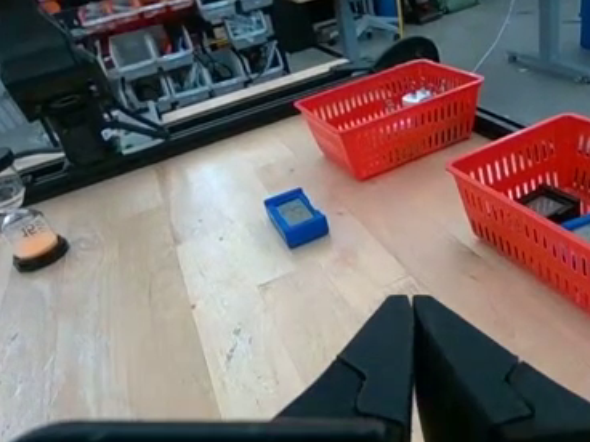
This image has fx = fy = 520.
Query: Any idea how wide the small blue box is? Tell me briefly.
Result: Around 36 mm across.
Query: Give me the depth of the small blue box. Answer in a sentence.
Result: I'd say 416 mm.
